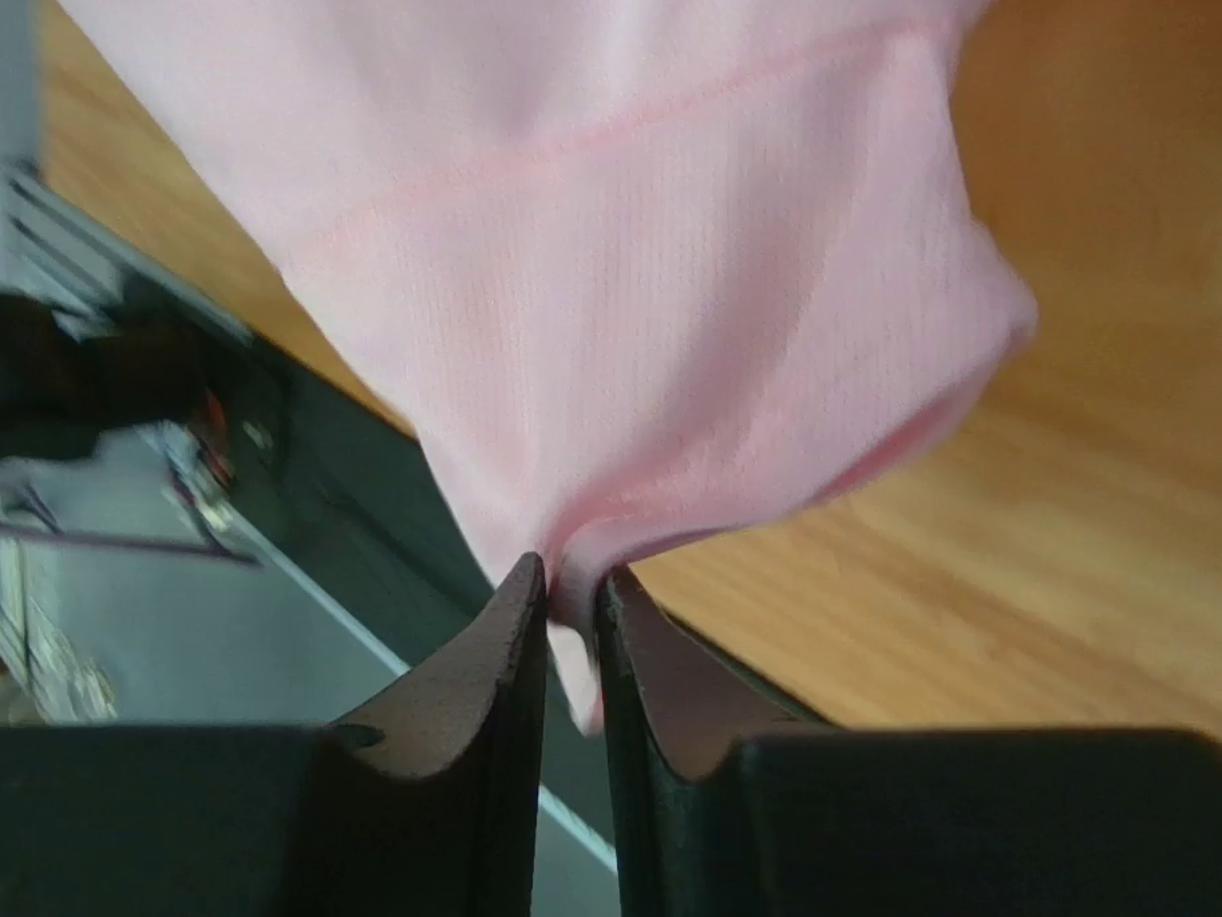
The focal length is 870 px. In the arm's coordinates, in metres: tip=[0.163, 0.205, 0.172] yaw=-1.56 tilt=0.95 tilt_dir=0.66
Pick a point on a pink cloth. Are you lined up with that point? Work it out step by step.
Pink cloth: pixel (588, 181)
Where the gripper would land if it went straight down: (924, 432)
Offset right in the picture ≈ -0.026 m
Offset up in the picture ≈ 0.067 m
Picture right, in the arm's axes = (cos(yaw), sin(yaw)) = (cos(-1.56), sin(-1.56)) = (0.011, -1.000)
Picture up, in the arm's axes = (-sin(yaw), cos(yaw)) = (1.000, 0.011)
Move = offset right · picture right + offset up · picture up = -0.026 · (0.011, -1.000) + 0.067 · (1.000, 0.011) = (0.067, 0.027) m
Goal = tip + move = (0.163, 0.205) + (0.067, 0.027) = (0.230, 0.232) m
Length of the move = √(0.067² + 0.027²) = 0.072 m
Lined up (within 0.02 m)? 0.072 ≥ 0.02, so no
